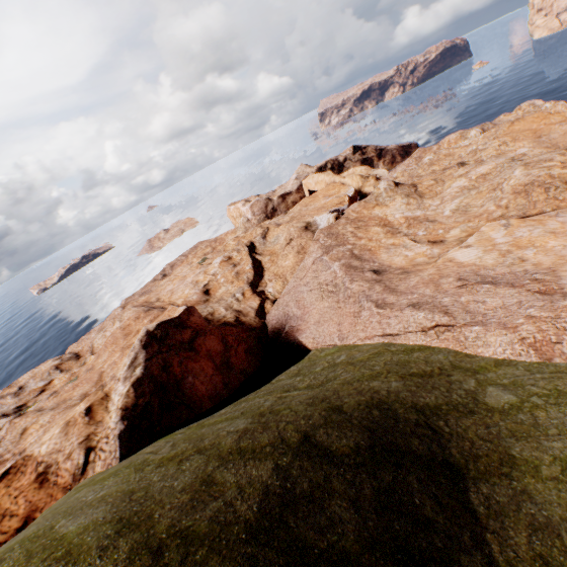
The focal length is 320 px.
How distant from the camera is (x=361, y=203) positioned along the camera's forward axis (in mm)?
43286

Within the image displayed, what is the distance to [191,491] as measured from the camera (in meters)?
8.75

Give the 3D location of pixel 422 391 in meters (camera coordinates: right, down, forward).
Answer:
(6.27, 4.84, 14.62)

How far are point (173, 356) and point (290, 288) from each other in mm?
17265

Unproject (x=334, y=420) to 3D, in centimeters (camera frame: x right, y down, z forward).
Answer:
(192, 513, 1223)

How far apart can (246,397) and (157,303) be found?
109 ft

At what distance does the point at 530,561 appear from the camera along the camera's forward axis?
7.71 metres

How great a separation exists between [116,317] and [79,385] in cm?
2271

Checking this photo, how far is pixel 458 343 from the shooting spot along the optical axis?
60.0ft

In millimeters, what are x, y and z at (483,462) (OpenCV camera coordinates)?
(6443, 5743, 10500)

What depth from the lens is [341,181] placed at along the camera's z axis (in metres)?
67.4

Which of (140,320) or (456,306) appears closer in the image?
(456,306)

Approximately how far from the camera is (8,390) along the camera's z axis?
37.3 meters

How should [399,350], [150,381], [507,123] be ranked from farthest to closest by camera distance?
[507,123] → [399,350] → [150,381]

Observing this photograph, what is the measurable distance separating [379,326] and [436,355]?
4.95 meters

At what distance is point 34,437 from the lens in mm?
18130

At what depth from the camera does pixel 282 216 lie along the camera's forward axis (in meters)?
67.3

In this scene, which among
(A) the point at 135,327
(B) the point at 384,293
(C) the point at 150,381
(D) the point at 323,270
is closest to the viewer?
(C) the point at 150,381

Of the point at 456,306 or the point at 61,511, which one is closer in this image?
the point at 61,511

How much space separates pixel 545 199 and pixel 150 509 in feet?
104

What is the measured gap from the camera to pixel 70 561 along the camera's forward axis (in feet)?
23.5

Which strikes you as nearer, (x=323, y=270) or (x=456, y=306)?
(x=456, y=306)

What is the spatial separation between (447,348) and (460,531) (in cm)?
1173
